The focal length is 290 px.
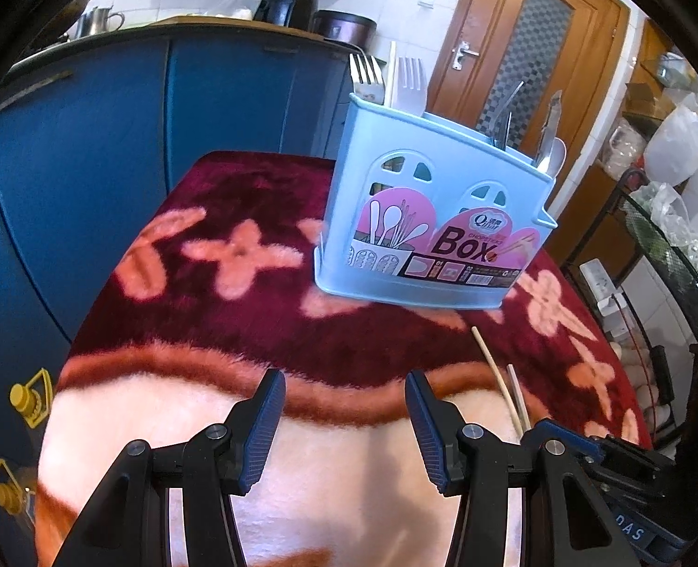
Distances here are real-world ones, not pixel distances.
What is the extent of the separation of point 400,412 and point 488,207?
142 mm

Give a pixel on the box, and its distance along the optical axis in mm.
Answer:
(428,225), 180 mm

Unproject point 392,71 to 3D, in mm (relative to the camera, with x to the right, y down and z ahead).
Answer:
(30, -150, 160)

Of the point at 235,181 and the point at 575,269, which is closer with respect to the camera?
the point at 235,181

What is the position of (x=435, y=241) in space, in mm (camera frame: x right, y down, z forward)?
(59, -29, 189)

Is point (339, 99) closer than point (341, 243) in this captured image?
No

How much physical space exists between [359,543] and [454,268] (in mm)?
194

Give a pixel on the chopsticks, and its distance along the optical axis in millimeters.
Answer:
(502, 383), 177 millimeters

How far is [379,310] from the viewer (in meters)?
0.217

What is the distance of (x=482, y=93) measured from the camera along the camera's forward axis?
1091 millimetres

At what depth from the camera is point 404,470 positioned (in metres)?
0.127

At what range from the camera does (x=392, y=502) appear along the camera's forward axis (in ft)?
0.368

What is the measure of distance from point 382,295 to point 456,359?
0.248 feet

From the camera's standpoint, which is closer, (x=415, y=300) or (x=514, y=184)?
(x=514, y=184)

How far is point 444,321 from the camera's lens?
0.223 metres

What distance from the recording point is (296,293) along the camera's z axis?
21.2cm

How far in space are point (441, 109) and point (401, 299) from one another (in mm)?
1426

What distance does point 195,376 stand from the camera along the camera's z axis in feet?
0.442

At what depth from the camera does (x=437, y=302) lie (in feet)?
0.772
